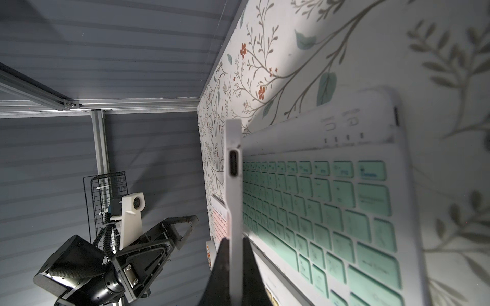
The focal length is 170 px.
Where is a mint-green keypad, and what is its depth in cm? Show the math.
Position in the image: (373, 194)
Opposite edges: (373, 212), (375, 184)
Span in the image = sqrt((375 - 373)**2 + (212 - 184)**2) = 28 px
Actual span ~ 1.4 cm
Distance from the camera = focal length * actual span / span in the image = 170 * 1.4 / 28 = 8.5 cm
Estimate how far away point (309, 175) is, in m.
0.13
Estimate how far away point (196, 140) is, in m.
0.76
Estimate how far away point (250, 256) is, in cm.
7.7
